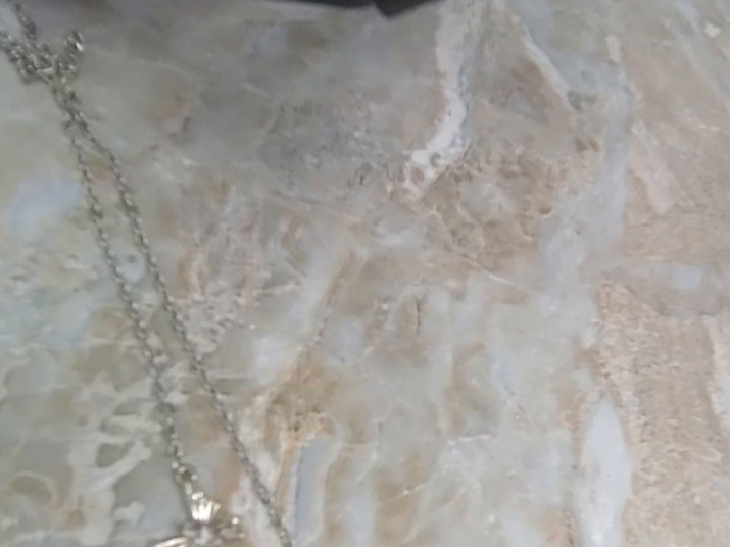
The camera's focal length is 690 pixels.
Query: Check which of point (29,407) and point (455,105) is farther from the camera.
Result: point (455,105)
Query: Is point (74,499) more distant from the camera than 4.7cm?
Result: yep
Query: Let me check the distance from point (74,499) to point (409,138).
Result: 9.8cm
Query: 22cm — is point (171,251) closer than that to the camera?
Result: yep
